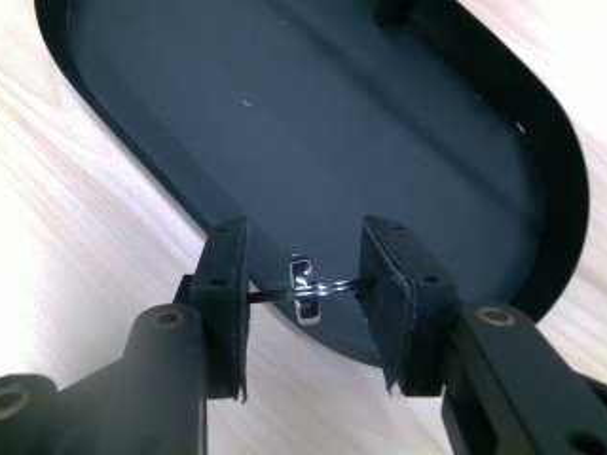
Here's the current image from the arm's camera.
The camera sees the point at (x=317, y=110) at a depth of 21.8 centimetres.
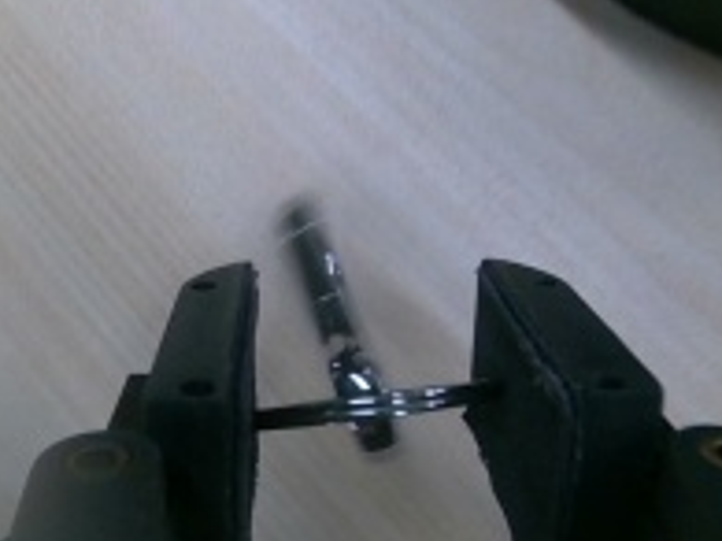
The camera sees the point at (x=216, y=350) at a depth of 8.3 centimetres.
